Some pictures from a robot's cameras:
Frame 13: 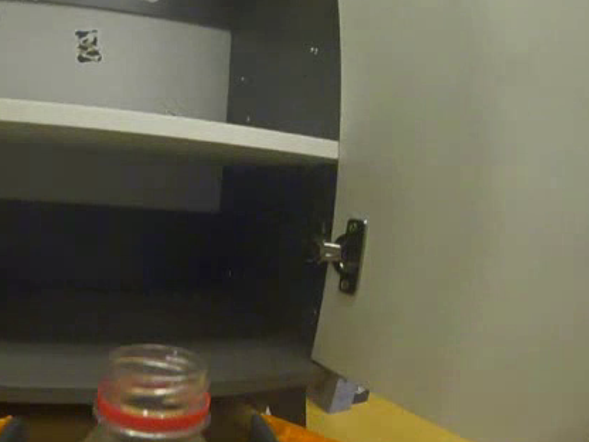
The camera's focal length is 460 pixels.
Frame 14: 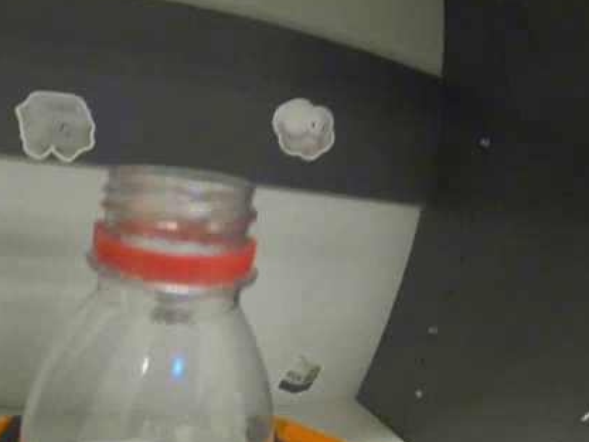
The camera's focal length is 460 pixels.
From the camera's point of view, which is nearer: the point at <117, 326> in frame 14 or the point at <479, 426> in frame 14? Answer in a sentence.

The point at <117, 326> in frame 14 is in front.

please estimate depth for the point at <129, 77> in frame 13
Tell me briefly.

Estimated at 0.535 m.

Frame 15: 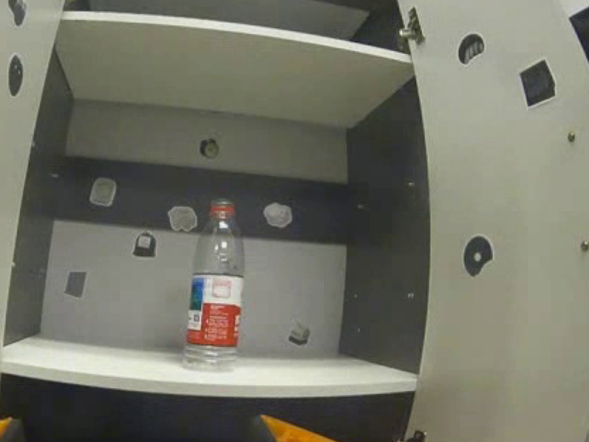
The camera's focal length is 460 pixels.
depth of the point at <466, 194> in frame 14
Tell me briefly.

Close to 0.334 m.

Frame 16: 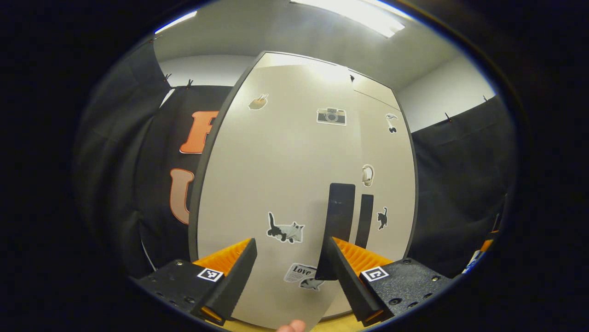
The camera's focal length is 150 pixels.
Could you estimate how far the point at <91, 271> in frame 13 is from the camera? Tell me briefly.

Roughly 0.520 m from the viewpoint.

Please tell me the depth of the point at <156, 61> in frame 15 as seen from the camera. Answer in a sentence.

It's roughly 0.573 m from the lens.

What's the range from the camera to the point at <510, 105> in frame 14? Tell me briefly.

About 0.295 m.

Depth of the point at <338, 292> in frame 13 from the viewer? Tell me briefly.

Maybe 0.352 m.

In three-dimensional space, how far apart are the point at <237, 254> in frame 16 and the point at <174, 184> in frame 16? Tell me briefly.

Close to 0.707 m.

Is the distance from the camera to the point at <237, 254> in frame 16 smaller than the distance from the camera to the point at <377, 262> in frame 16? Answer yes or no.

No

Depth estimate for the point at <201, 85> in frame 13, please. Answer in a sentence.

It's 0.592 m away.

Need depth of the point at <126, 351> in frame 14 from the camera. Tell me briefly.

About 0.090 m from the camera.

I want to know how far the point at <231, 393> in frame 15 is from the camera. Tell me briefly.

About 0.445 m from the camera.

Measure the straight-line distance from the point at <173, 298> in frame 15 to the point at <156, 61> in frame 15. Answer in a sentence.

They're about 0.411 m apart.

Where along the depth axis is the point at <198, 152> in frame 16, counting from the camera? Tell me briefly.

Estimated at 0.620 m.

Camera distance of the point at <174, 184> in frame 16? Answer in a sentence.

The depth is 0.550 m.

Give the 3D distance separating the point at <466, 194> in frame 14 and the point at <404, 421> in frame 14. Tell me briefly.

Straight line: 0.213 m.

